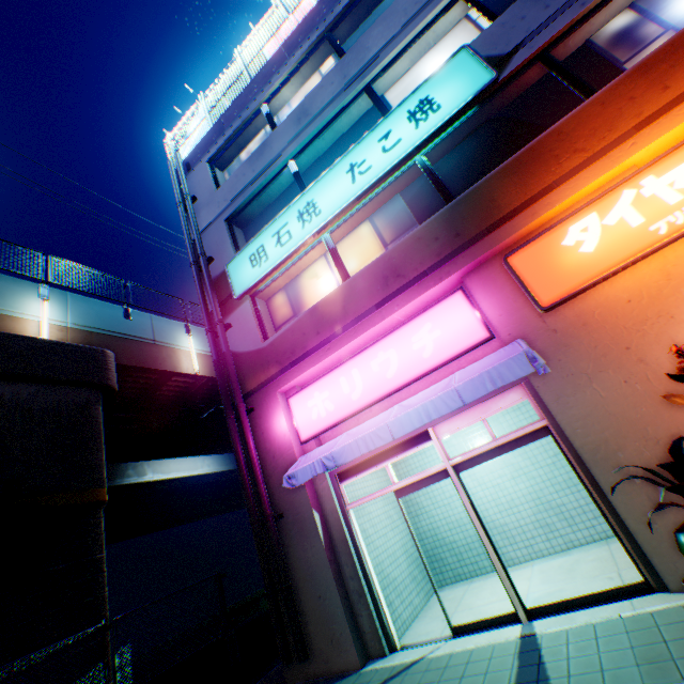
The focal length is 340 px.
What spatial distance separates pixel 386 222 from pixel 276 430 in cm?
559

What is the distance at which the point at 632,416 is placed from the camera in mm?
4934

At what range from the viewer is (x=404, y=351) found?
22.2 feet

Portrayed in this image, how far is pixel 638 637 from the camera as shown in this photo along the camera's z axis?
3.85 metres

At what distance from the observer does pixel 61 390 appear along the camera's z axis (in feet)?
29.7

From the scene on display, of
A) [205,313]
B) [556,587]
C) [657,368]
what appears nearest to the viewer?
[657,368]

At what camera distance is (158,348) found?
13.2 metres

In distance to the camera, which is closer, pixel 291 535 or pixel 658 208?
pixel 658 208

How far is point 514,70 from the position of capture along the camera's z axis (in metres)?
6.68

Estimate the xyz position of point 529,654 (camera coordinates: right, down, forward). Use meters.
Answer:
(2.40, 4.00, 4.37)

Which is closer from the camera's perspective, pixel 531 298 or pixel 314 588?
pixel 531 298

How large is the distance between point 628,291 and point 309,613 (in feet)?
26.2

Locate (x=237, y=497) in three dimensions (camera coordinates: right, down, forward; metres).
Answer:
(-11.11, 16.58, 36.47)

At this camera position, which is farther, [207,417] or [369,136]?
[207,417]

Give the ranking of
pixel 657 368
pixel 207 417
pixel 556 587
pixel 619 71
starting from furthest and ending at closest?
pixel 207 417 → pixel 619 71 → pixel 556 587 → pixel 657 368

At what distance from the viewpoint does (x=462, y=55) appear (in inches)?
285

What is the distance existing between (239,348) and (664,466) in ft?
28.0

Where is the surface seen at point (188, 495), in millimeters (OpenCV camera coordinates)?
(-14343, 14343, 31984)

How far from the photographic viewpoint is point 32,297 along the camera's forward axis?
10438 mm

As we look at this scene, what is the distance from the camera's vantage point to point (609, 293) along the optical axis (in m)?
5.36

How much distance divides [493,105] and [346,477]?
27.6ft

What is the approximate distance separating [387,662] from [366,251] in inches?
318

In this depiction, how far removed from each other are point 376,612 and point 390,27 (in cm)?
1317
